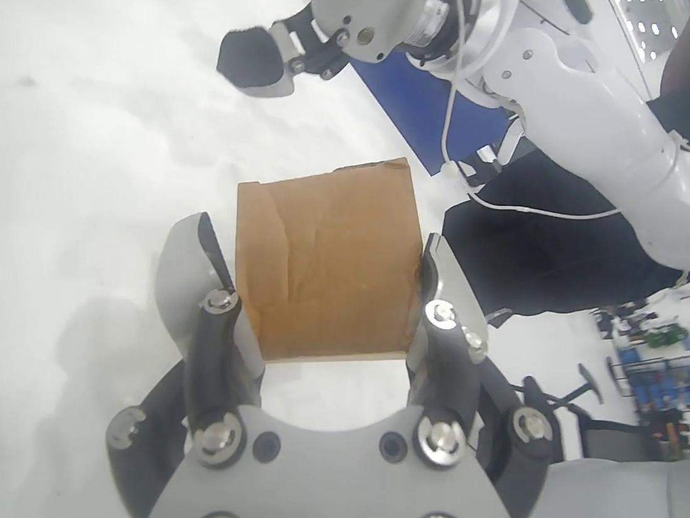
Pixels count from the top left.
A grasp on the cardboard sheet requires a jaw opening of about 3.0 inches.
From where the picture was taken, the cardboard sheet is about 4.7 inches away.
